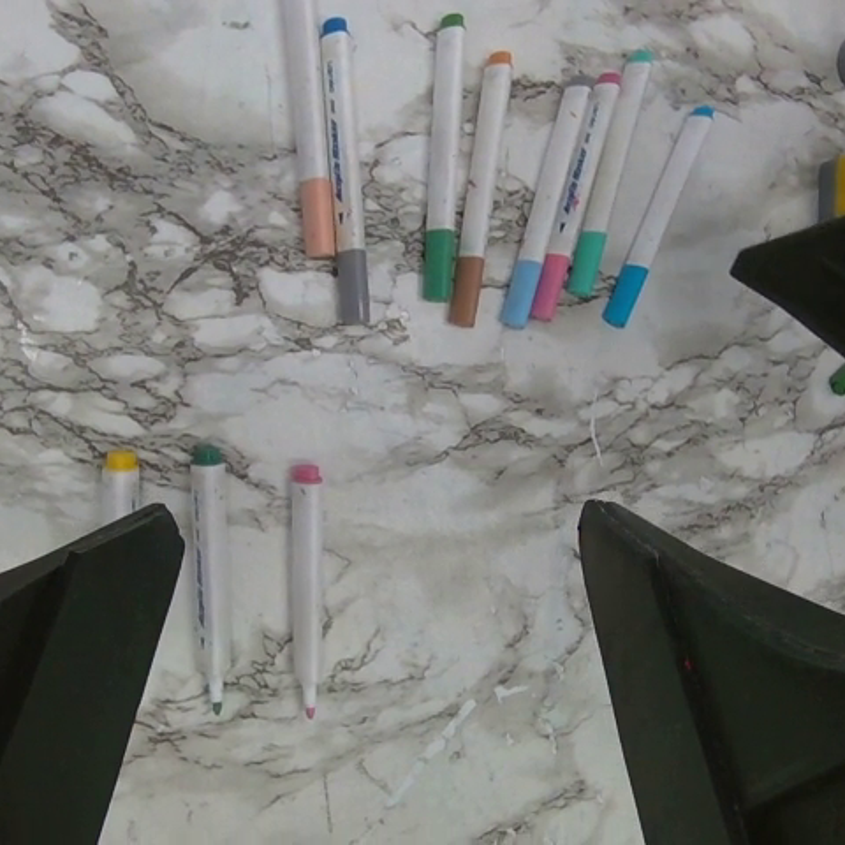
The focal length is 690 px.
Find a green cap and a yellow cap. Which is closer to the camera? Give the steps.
Green cap: at (437, 238), depth ~ 30.1 cm
Yellow cap: at (120, 462), depth ~ 26.0 cm
Comparison: 26.0 < 30.1
Answer: yellow cap
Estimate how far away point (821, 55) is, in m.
0.386
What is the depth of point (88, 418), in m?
0.263
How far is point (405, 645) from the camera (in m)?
0.322
